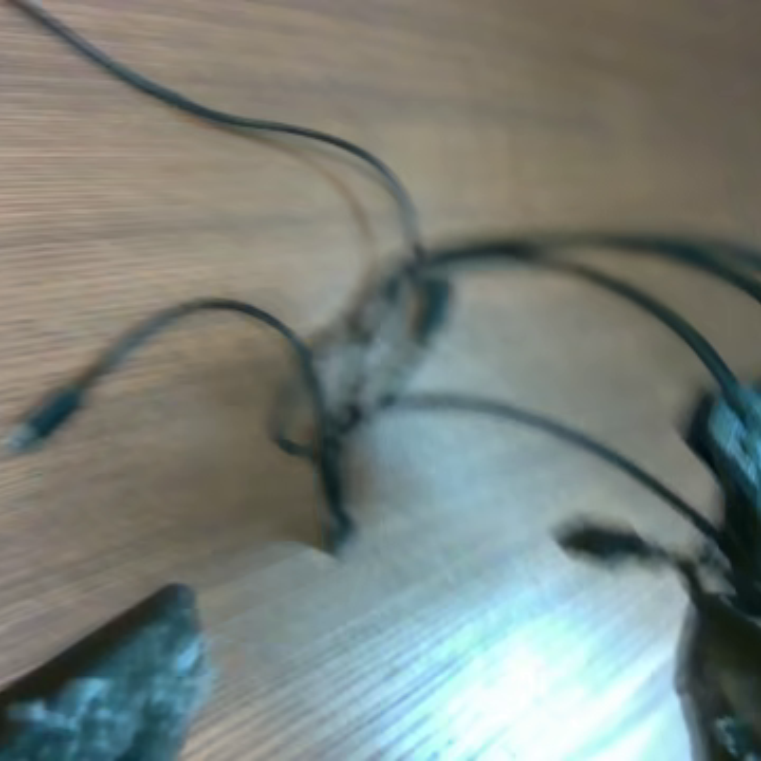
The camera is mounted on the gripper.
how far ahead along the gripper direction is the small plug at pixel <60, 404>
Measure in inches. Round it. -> 5 in
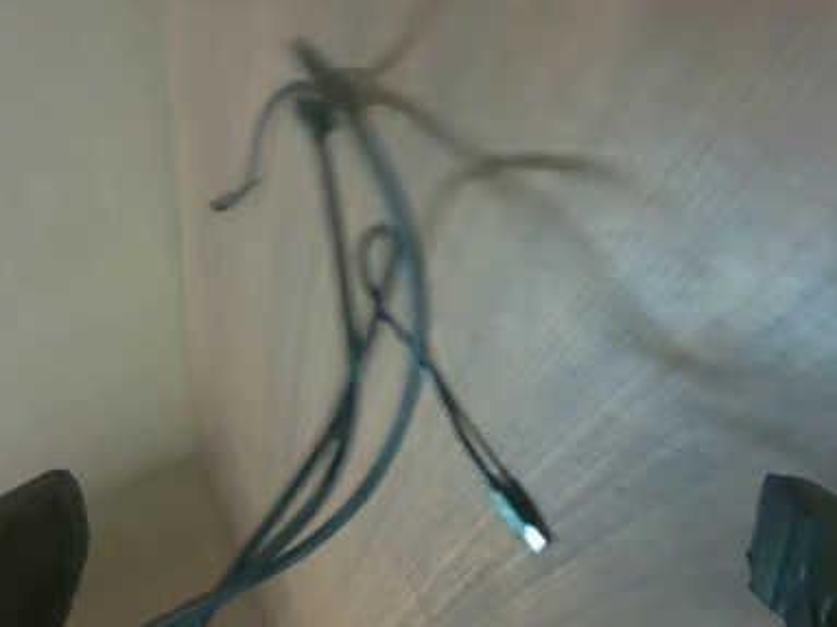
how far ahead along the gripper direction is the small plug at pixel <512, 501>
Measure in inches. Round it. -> 5 in
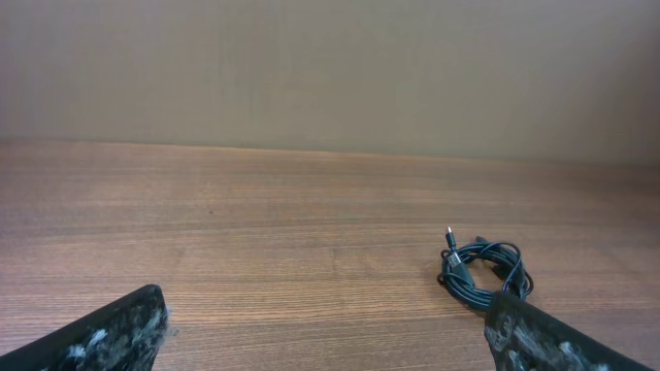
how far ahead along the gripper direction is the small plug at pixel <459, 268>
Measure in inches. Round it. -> 8 in
